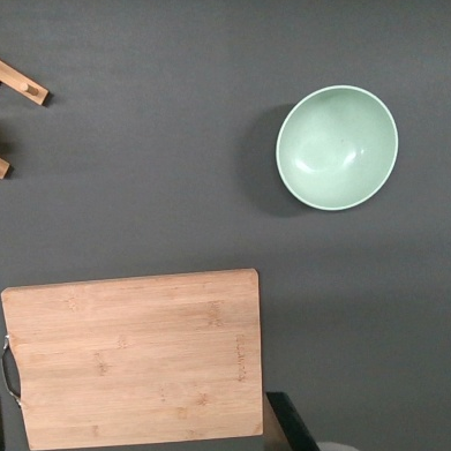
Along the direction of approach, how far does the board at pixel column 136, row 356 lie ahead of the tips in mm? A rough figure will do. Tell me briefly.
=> It's 421 millimetres.
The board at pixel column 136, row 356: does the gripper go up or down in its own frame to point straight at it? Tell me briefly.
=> Go down.
